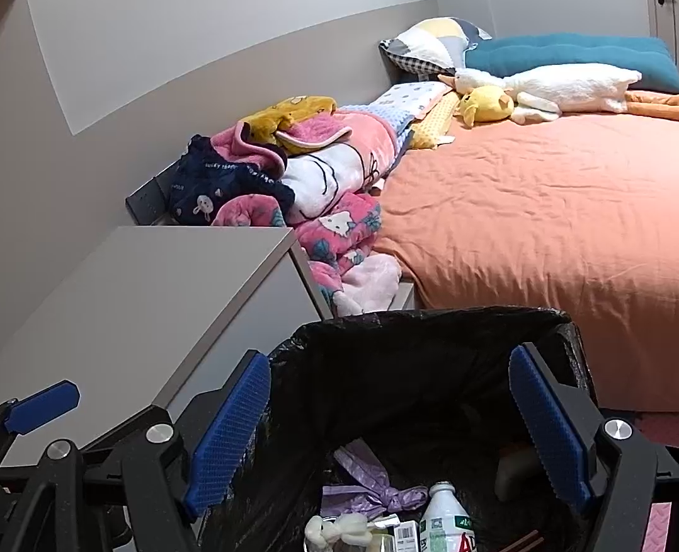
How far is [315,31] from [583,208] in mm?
1068

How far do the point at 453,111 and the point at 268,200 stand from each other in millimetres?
1043

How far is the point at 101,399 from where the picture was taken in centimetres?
33.0

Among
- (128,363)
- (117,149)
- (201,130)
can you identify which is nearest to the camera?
(128,363)

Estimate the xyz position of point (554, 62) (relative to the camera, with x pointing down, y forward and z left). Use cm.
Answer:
(-89.9, 125.9, -88.0)

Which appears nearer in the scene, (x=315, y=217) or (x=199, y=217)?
(x=199, y=217)

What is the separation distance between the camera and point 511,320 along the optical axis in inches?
14.13

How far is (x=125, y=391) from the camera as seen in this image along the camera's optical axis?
0.330m

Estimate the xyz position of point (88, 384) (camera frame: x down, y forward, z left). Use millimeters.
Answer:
(122, 355, 284)

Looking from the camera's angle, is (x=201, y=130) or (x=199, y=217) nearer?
(x=199, y=217)

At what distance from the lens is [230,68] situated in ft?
2.995

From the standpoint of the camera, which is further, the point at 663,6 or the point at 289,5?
the point at 663,6

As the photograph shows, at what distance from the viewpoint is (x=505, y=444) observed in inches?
17.07

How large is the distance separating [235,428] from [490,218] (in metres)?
0.836

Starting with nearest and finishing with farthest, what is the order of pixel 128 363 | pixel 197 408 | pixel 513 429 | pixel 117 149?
pixel 197 408 → pixel 128 363 → pixel 513 429 → pixel 117 149

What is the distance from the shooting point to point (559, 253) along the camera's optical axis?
685mm

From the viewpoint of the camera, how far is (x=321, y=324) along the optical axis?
0.450m

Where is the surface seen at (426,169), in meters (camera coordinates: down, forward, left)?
(-0.313, 1.092, -0.254)

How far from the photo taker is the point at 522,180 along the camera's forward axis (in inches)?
35.60

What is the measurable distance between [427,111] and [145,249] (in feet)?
3.665

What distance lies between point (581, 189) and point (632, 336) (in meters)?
0.393

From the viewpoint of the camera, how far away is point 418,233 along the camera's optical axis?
85.7cm
